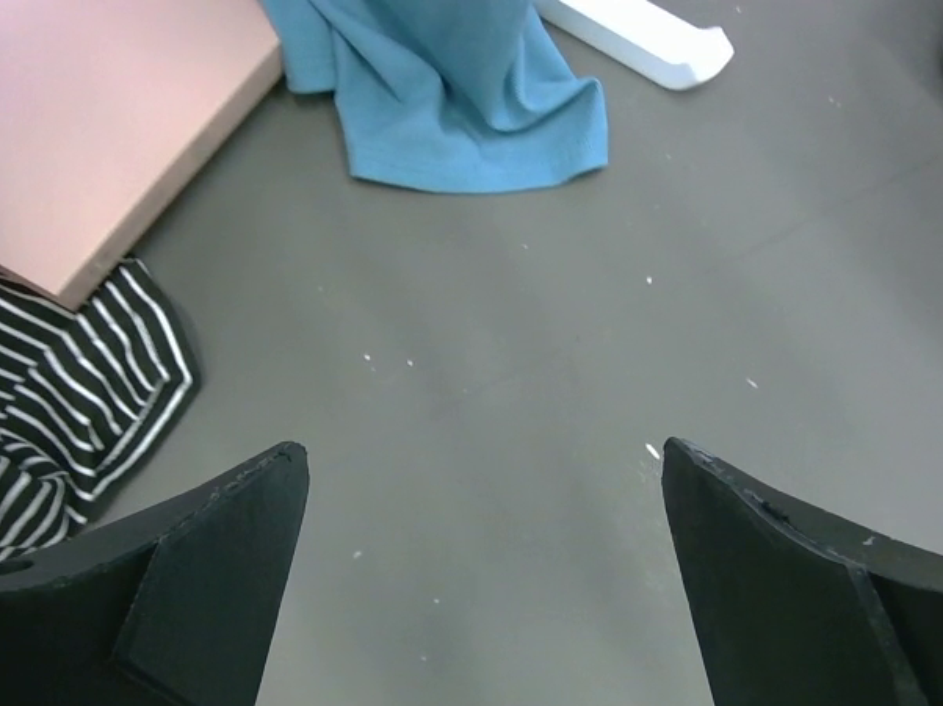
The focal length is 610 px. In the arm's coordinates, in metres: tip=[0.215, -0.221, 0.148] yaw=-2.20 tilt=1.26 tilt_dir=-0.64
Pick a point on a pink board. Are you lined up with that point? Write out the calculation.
Pink board: pixel (102, 100)
Where the gripper would land if lowered vertically: (477, 532)
Offset right in the picture: about -0.188 m
Offset up in the picture: about 0.204 m
Picture right, in the arm's axes = (cos(yaw), sin(yaw)) = (cos(-2.20), sin(-2.20)) = (-0.589, -0.808)
Picture up, in the arm's axes = (-sin(yaw), cos(yaw)) = (0.808, -0.589)
Move = offset right * picture right + offset up * picture up = -0.188 * (-0.589, -0.808) + 0.204 * (0.808, -0.589) = (0.276, 0.032) m
Target = tip + move = (0.215, -0.221) + (0.276, 0.032) = (0.491, -0.189) m
Distance to move = sqrt(0.276^2 + 0.032^2) = 0.278 m
Lined up (within 0.02 m)? 0.278 >= 0.02, so no
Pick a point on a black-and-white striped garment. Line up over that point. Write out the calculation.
Black-and-white striped garment: pixel (74, 392)
Where the gripper would land if lowered vertically: (477, 532)
Offset right in the picture: about -0.176 m
Offset up in the picture: about 0.055 m
Picture right, in the arm's axes = (cos(yaw), sin(yaw)) = (cos(-2.20), sin(-2.20)) = (-0.589, -0.808)
Picture up, in the arm's axes = (-sin(yaw), cos(yaw)) = (0.808, -0.589)
Move = offset right * picture right + offset up * picture up = -0.176 * (-0.589, -0.808) + 0.055 * (0.808, -0.589) = (0.148, 0.110) m
Target = tip + move = (0.215, -0.221) + (0.148, 0.110) = (0.363, -0.111) m
Distance to move = sqrt(0.148^2 + 0.110^2) = 0.184 m
Lined up before moving (within 0.02 m)? 0.184 >= 0.02, so no
